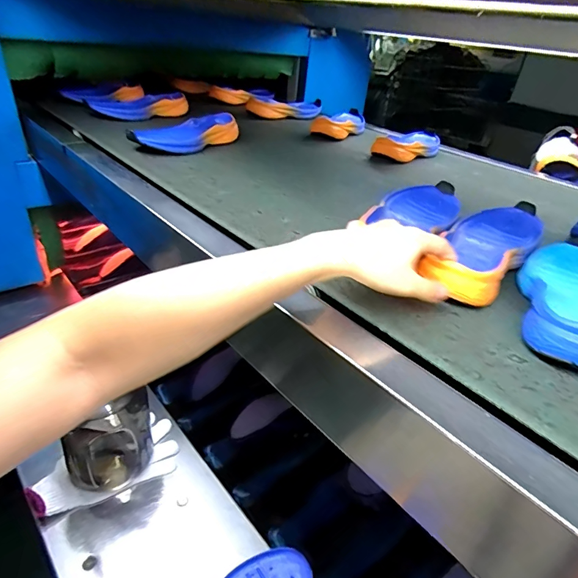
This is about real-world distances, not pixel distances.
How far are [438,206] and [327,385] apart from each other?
1.169 feet

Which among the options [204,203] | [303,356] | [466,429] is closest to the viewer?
[466,429]

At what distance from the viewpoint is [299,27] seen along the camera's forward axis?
1.064m

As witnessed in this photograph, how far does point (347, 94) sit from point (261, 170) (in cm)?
82.4

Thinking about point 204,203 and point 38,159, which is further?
point 38,159

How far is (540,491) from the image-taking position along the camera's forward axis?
9.15 inches

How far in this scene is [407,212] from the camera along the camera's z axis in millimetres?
535

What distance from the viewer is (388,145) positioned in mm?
780

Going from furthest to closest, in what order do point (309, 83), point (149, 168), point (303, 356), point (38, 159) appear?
point (309, 83) > point (38, 159) > point (303, 356) > point (149, 168)

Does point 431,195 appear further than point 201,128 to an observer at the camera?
No

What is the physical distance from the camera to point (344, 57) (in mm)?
1234

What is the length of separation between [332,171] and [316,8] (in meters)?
0.578

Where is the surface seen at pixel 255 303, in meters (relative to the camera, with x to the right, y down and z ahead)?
(-0.024, 0.011, 0.292)

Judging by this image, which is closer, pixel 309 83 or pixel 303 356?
pixel 303 356

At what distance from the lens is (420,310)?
0.387 meters

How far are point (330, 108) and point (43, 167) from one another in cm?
90.3

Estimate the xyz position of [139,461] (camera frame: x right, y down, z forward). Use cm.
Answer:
(-23.1, 26.7, 62.9)

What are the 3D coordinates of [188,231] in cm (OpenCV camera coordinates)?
(-11.9, -6.8, 48.5)

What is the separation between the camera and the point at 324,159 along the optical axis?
2.611ft

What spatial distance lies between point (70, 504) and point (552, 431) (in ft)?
2.003

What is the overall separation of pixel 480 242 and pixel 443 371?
0.775 feet

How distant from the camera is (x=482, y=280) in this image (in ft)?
1.263

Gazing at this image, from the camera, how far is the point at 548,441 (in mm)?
269
